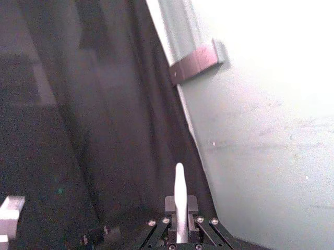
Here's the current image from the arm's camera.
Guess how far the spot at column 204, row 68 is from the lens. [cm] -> about 77 centimetres
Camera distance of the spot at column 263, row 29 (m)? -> about 0.62 metres
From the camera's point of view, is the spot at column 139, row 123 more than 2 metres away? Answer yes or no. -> no
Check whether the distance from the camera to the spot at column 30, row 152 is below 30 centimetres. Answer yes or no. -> no
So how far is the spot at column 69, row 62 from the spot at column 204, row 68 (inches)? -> about 20 inches
